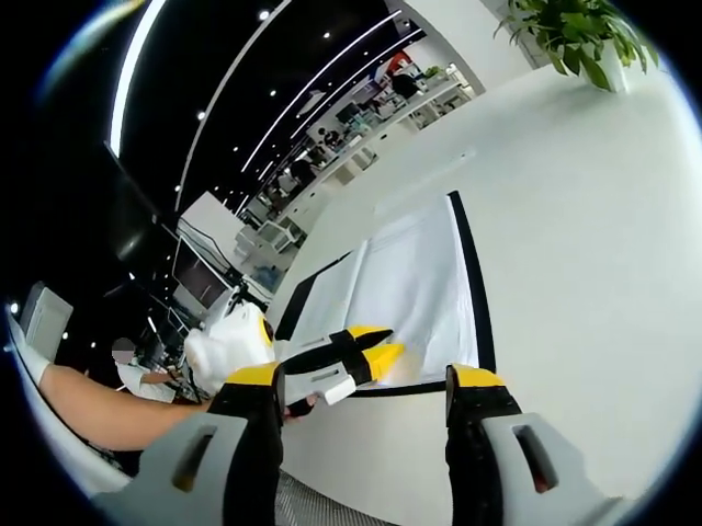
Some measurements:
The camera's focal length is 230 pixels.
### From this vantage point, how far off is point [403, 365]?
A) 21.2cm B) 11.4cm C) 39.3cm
A)

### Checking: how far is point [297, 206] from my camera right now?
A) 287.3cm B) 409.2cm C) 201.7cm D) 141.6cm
A)

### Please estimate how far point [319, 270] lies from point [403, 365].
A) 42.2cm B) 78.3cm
A)

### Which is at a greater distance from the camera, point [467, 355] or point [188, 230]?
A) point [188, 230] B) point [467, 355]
A)

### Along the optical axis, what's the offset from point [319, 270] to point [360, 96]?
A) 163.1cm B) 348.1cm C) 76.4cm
B)

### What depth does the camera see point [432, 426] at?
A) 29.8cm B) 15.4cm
B)

